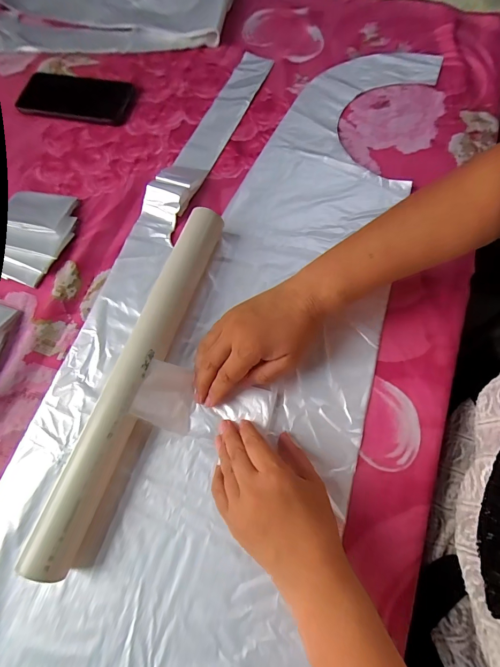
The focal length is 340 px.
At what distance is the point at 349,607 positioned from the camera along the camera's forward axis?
21.8 cm

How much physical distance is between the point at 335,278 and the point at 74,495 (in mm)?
277

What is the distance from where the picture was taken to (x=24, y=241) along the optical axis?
39.6 cm

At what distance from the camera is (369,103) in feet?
1.52

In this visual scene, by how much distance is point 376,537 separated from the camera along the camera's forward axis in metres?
0.28

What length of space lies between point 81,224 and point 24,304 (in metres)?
0.12

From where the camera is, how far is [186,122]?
1.546 feet

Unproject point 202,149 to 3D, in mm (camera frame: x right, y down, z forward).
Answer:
(-62, -240, 446)

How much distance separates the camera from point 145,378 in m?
0.31

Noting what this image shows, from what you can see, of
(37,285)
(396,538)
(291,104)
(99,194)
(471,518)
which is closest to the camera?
(471,518)

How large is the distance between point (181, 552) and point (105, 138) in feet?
1.66

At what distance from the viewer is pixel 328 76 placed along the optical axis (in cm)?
47.9

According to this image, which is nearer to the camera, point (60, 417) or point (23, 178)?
point (60, 417)

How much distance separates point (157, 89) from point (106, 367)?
0.41 meters

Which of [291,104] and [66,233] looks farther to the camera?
[291,104]

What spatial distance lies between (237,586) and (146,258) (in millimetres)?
333

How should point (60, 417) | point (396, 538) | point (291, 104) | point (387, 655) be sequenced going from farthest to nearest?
point (291, 104) > point (60, 417) > point (396, 538) > point (387, 655)

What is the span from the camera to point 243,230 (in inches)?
15.79

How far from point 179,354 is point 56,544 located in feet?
0.59

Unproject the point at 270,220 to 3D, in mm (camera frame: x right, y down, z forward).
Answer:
(24, -133, 402)

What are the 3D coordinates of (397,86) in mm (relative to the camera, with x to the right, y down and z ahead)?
(203, -341, 472)

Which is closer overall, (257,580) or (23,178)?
(257,580)

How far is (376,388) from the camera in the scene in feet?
1.09
